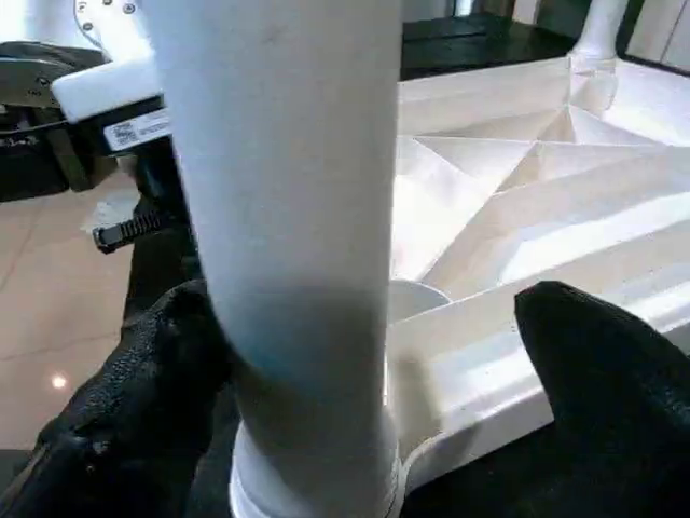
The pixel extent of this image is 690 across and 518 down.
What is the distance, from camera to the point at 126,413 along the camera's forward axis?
6.0 centimetres

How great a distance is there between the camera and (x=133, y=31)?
0.691ft

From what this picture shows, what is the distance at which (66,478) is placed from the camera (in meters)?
0.051

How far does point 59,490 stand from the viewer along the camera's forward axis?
0.051 metres
